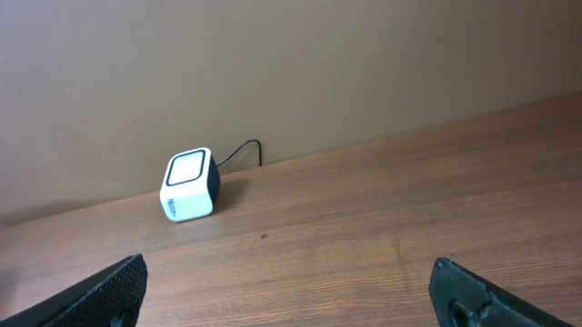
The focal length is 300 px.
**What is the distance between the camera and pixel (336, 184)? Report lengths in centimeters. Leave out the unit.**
49.7

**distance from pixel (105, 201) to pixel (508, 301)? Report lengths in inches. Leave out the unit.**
32.4

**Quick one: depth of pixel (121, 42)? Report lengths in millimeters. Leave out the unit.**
558

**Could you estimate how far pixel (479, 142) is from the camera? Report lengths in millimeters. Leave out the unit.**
498

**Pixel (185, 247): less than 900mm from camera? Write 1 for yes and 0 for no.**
1

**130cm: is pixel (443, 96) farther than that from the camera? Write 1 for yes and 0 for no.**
0

